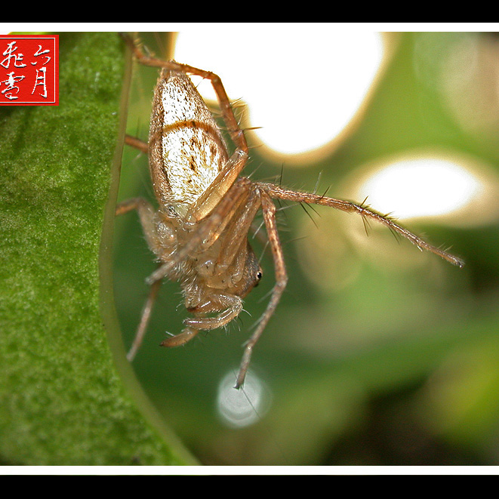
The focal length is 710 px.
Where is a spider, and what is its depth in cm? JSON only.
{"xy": [213, 209], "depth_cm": 2.2}
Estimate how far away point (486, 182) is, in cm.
2.7
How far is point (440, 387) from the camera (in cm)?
2.5
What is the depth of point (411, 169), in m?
0.03
